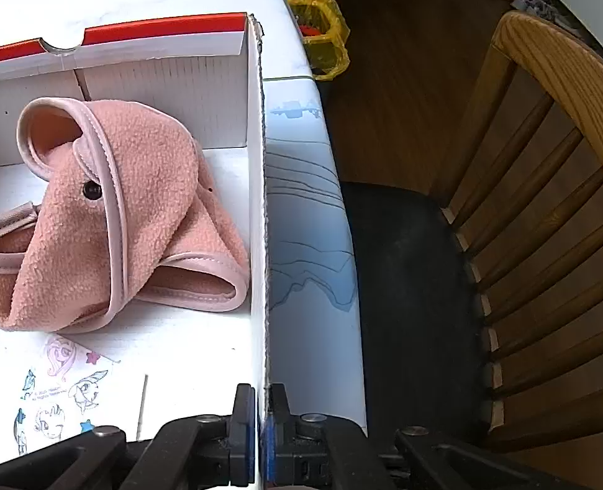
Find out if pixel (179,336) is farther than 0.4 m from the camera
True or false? false
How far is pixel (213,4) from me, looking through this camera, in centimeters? I'd say 34.8 cm.
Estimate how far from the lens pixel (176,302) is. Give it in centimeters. It's roughly 23.3 cm from the lens.
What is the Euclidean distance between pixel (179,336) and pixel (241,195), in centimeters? I'd say 9.4 cm.
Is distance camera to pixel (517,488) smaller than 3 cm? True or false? false
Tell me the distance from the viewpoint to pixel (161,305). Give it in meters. It's 0.237 m away.
